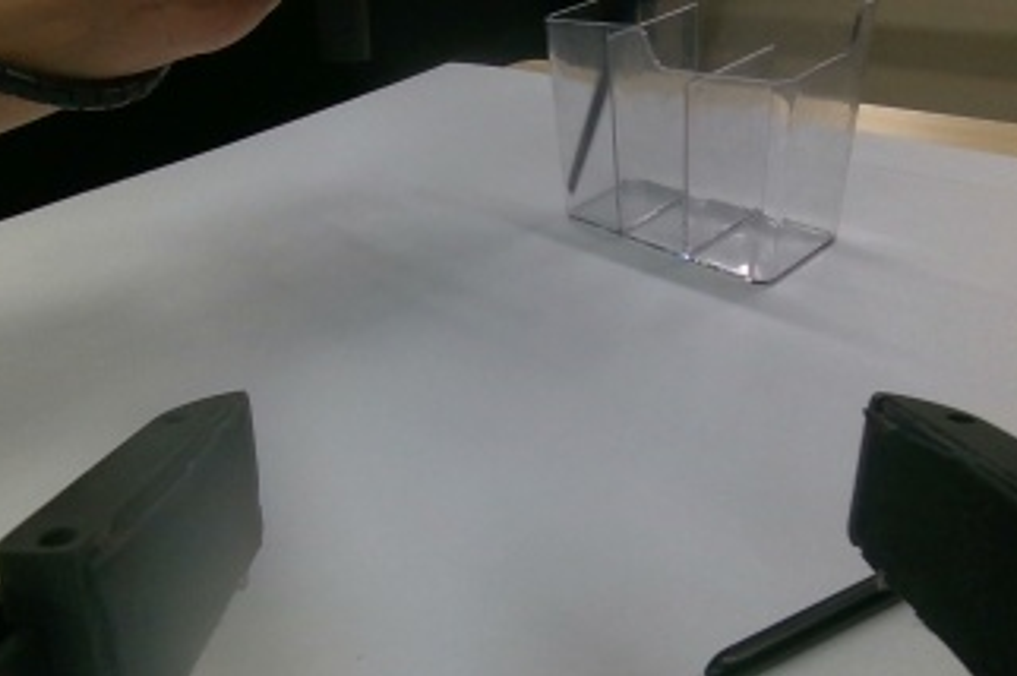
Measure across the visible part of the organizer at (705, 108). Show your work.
True span ~ 13.1 cm
Edges: (560, 142), (851, 142)
Span in the image = 851 - 560 = 291 px
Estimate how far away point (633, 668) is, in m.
0.170
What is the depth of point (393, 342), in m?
0.303
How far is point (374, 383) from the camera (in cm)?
28.1
